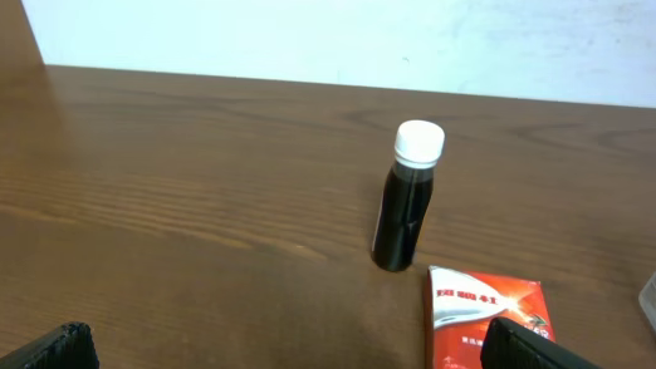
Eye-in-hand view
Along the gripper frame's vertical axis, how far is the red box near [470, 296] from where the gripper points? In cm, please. 9.8 down
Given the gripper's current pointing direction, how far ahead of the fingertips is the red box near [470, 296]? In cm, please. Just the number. 13.3
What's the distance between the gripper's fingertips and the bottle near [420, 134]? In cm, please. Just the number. 19.5
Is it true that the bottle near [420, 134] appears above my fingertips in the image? yes
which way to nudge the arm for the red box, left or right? right
